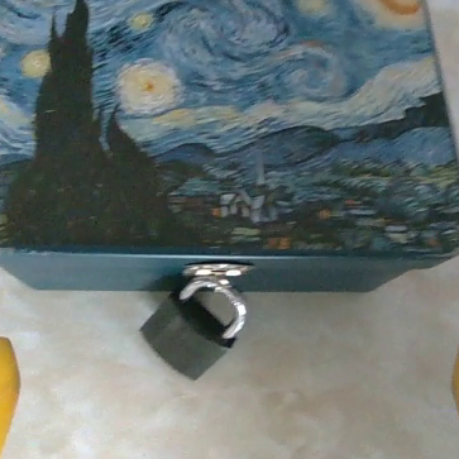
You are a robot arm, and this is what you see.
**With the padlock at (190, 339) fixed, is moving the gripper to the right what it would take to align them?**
nope

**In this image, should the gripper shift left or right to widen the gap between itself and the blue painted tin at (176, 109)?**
right

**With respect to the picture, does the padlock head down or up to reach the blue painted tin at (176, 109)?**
up

